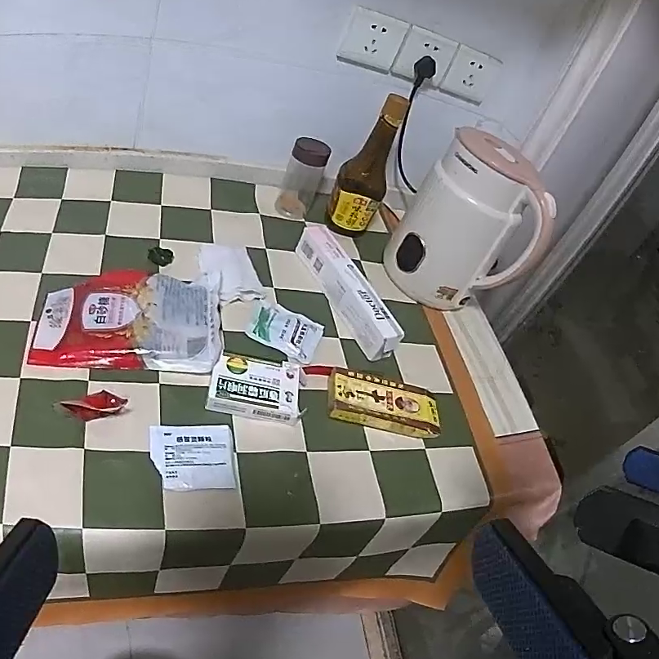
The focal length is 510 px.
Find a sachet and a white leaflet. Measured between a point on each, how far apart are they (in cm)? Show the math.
Sachet: at (285, 330), depth ~ 62.7 cm
White leaflet: at (197, 456), depth ~ 49.3 cm
Difference in the image plane ~ 16.4 cm
Depth difference = 62.7 - 49.3 = 13.4 cm
Straight-line distance = sqrt(difference in the image plane**2 + depth difference**2) = sqrt(16.4**2 + 13.4**2) = 21.2 cm
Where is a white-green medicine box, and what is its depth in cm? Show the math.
Location: (256, 391)
Edges: (209, 379), (299, 394)
Size in pixels = sqrt((299 - 209)**2 + (394 - 379)**2) = 91 px
Actual size ~ 9.8 cm
Distance from the camera = focal length * actual size / size in pixels = 510 * 9.8 / 91 = 54.9 cm
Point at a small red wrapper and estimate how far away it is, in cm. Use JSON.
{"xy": [95, 403], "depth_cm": 49.3}
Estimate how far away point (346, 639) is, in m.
1.19
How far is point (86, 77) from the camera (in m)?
0.60
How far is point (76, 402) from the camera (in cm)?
48.9
